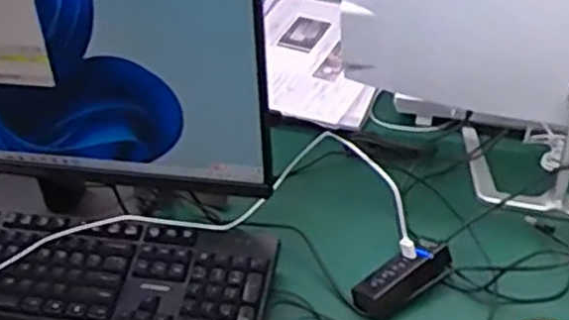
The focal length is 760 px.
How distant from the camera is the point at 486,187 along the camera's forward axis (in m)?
0.917

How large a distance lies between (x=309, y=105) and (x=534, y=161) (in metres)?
0.306

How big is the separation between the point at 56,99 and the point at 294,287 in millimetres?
319

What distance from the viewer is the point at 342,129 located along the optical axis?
0.980 metres

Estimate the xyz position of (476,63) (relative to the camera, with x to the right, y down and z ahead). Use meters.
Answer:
(0.229, -0.115, 0.918)

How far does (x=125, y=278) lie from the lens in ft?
2.589

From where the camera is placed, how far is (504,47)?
897 mm

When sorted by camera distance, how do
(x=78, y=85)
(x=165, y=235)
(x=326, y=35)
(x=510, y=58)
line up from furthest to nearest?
(x=326, y=35) → (x=510, y=58) → (x=165, y=235) → (x=78, y=85)

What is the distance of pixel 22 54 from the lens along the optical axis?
72.4 centimetres

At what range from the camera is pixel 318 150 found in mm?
985

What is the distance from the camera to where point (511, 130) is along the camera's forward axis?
94.5cm

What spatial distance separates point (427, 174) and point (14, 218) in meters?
0.494

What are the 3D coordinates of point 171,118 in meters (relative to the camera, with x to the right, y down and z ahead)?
(-0.108, -0.040, 0.722)

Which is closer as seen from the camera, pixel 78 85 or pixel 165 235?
pixel 78 85

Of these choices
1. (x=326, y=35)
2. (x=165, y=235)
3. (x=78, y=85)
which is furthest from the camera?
(x=326, y=35)

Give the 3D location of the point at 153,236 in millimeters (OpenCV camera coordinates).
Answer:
(-142, 82, 813)

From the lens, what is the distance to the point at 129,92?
713mm

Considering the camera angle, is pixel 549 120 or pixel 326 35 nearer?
pixel 549 120

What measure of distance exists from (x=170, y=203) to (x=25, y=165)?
7.39 inches

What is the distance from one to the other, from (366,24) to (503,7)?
155mm

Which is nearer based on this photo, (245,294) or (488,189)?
(245,294)

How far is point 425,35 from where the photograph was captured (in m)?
0.908

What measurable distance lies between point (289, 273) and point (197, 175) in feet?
0.499
